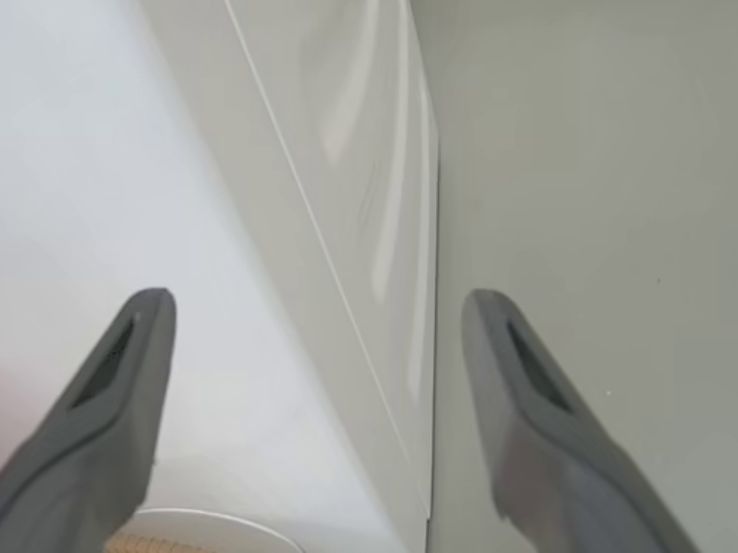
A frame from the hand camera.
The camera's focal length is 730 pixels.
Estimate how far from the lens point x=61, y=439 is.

75 millimeters

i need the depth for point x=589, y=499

74 millimeters

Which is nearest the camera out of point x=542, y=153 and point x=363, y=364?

point x=363, y=364

